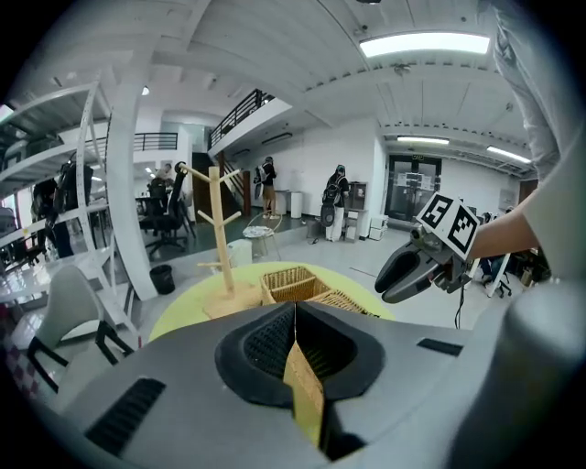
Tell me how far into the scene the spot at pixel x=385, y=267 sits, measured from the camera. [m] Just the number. 0.23
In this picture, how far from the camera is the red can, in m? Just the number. Can't see any red can
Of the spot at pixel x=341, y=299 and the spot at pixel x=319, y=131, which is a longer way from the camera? spot at pixel x=319, y=131
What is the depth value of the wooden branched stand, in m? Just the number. 0.28
